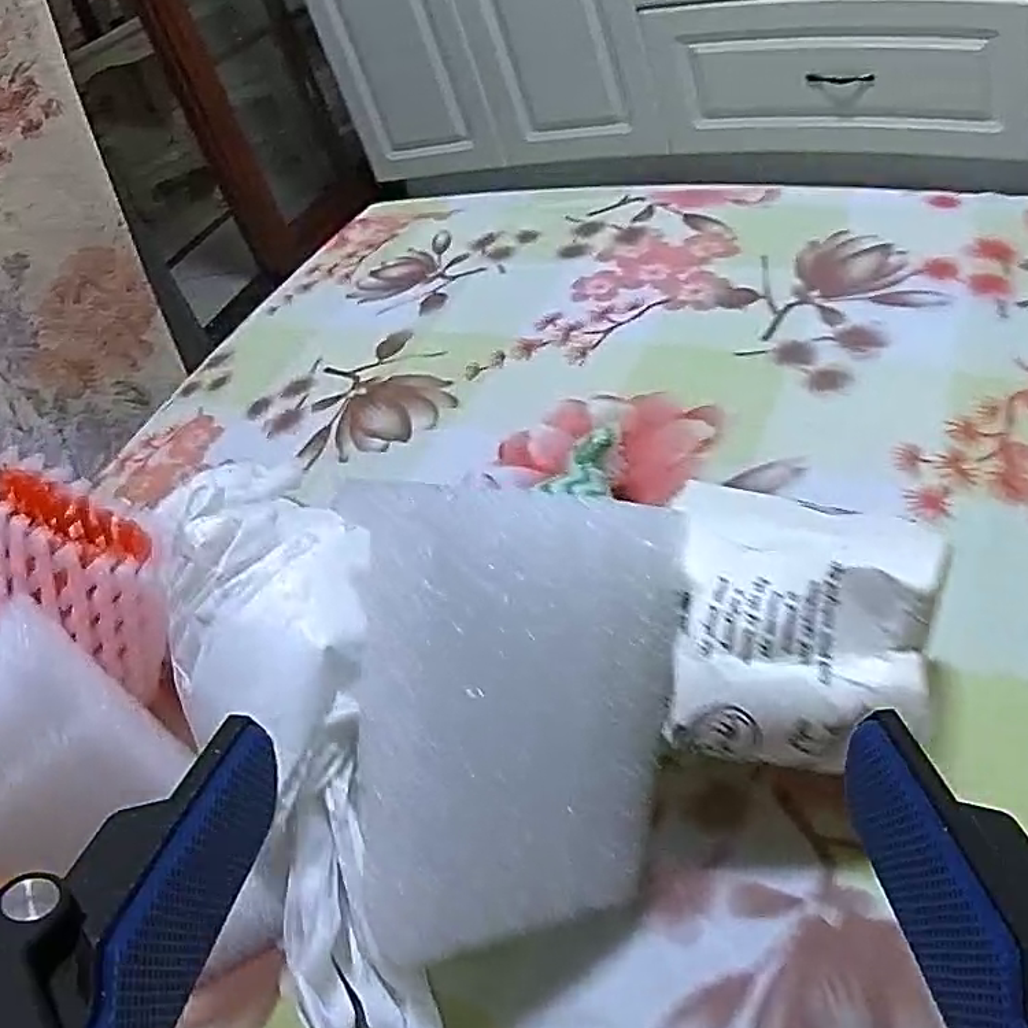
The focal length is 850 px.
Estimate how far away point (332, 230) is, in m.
2.005
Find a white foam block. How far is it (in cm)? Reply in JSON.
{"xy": [522, 621], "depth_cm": 14.5}
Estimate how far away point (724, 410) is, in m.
0.276
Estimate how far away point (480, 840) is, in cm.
14.2
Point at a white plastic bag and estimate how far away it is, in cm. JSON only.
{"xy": [263, 577], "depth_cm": 18.5}
